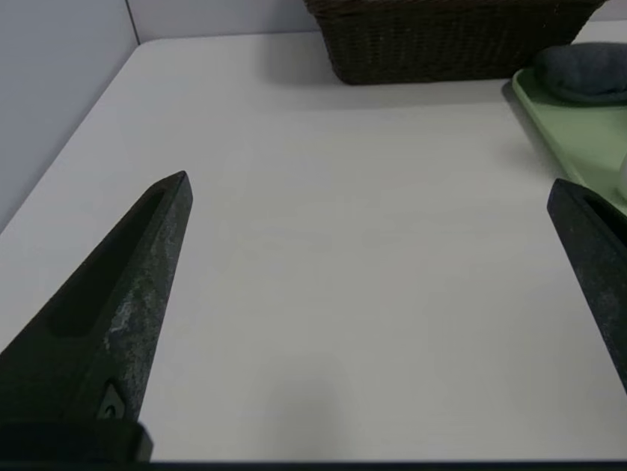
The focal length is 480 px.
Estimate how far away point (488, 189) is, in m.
0.369
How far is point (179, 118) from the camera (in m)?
0.471
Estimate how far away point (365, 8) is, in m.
0.419
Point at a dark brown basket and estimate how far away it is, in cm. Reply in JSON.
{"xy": [437, 7], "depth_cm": 41.8}
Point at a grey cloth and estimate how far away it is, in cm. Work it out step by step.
Pixel: (592, 73)
Opposite edges: (602, 43), (602, 103)
Size in the image = 103 - 43 = 60 px
Real size ≈ 5.3 cm
Depth = focal length · real size / size in the image = 480 · 5.3 / 60 = 42.4 cm
